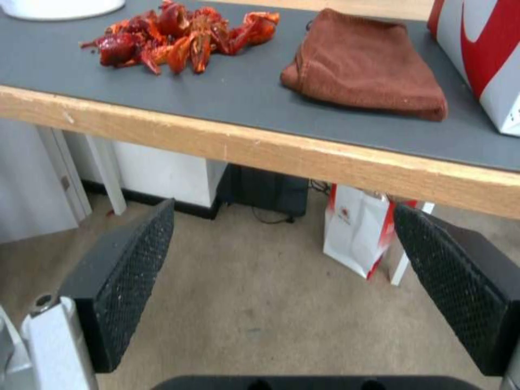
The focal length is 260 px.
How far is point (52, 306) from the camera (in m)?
0.066
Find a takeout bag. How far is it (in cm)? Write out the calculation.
Pixel: (360, 233)
Opposite edges: (325, 224), (391, 240)
Size in the image = sqrt((391 - 325)^2 + (240 - 224)^2) = 68 px
Physical size ≈ 24.6 cm
Depth = focal length * physical size / size in the image = 260 * 24.6 / 68 = 94.1 cm
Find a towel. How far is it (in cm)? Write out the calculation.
Pixel: (355, 61)
Opposite edges: (297, 48), (434, 77)
Size in the image = sqrt((434 - 297)^2 + (77 - 48)^2) = 140 px
Physical size ≈ 14.3 cm
Depth = focal length * physical size / size in the image = 260 * 14.3 / 140 = 26.6 cm
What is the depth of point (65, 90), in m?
0.253
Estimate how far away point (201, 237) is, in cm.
115.7
